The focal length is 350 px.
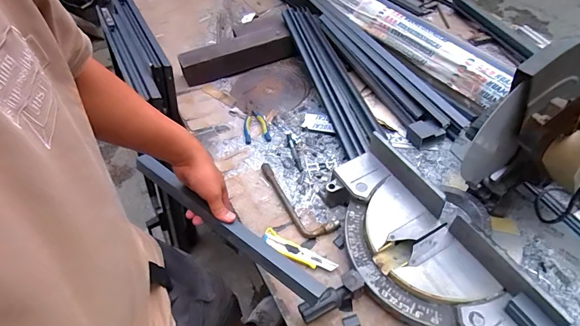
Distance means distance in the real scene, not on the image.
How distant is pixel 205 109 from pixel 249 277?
734mm

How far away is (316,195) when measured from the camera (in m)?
0.863

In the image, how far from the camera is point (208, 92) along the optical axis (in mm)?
1143

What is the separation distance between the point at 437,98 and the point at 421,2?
0.530 meters

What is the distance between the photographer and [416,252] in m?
0.669

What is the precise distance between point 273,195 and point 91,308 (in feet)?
1.968

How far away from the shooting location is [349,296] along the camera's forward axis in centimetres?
69.9

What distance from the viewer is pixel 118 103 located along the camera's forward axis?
0.536 meters

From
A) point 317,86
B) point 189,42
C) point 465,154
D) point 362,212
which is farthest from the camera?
point 189,42

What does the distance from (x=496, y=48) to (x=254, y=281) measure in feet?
3.976

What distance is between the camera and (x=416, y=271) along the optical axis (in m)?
0.646

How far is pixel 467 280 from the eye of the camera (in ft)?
2.102

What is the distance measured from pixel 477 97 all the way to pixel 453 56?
143mm

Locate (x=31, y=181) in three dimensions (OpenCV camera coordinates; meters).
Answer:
(-0.175, 0.013, 0.239)

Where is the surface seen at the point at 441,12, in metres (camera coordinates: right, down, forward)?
(0.546, -0.543, 1.269)

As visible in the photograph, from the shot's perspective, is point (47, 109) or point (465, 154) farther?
point (465, 154)

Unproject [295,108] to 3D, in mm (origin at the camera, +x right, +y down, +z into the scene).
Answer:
(17, -167, 1086)

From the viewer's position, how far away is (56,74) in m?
0.312

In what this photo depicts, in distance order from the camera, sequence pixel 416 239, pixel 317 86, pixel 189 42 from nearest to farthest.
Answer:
pixel 416 239, pixel 317 86, pixel 189 42

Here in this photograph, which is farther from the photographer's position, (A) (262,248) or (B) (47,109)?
(A) (262,248)

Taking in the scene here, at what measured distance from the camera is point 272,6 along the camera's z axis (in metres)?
1.495

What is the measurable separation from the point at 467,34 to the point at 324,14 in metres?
0.489

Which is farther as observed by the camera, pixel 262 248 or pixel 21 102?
pixel 262 248
